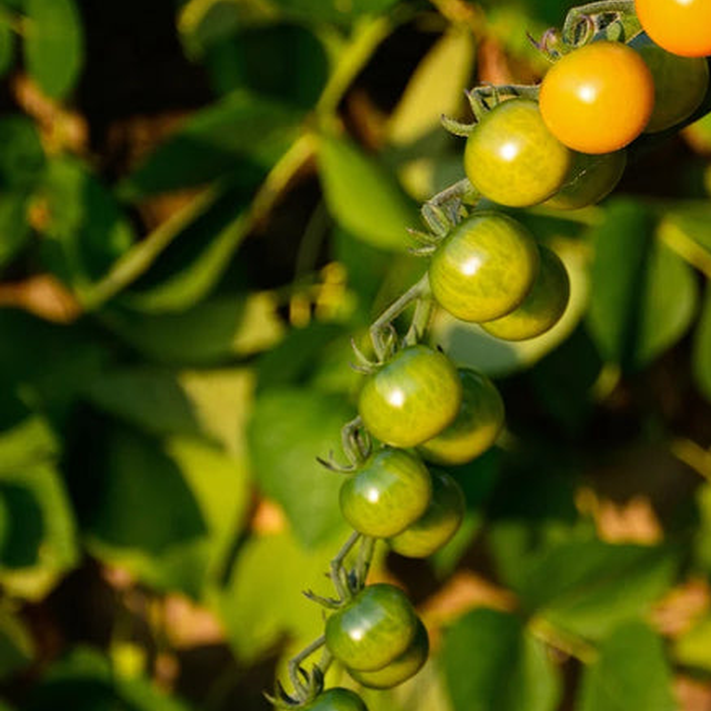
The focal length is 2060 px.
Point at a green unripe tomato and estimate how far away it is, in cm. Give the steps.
Pixel: (484, 267)
Edge pixels: (443, 308), (524, 226)
Apparent size = √((524 - 443)² + (308 - 226)²) = 115 px
Real size ≈ 2.4 cm
Depth = focal length × real size / apparent size = 2060 × 2.4 / 115 = 43.0 cm
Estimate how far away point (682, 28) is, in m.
0.386
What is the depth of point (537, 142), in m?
0.406
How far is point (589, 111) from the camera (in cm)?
39.0
